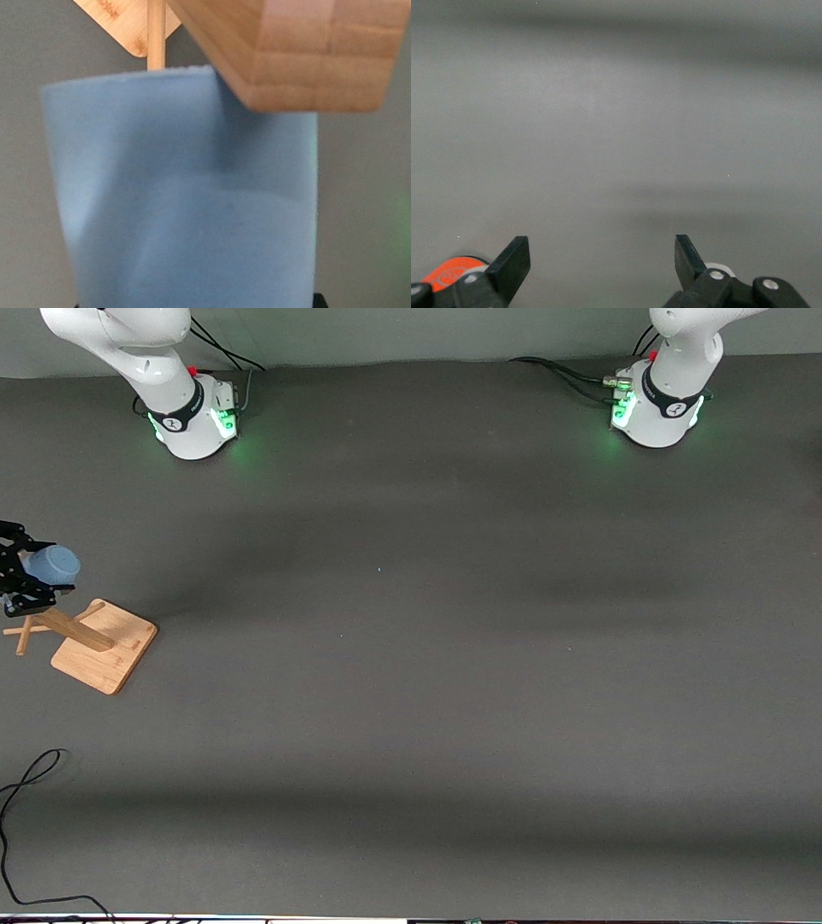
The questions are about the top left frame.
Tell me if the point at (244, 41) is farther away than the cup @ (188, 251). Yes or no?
no
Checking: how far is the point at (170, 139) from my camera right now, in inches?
3.9 inches
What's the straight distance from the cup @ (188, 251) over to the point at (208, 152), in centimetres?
2.6 centimetres
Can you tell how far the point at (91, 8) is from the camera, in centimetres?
37.1 centimetres
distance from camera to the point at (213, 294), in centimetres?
11.1 centimetres
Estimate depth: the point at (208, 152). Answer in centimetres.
10.0 centimetres
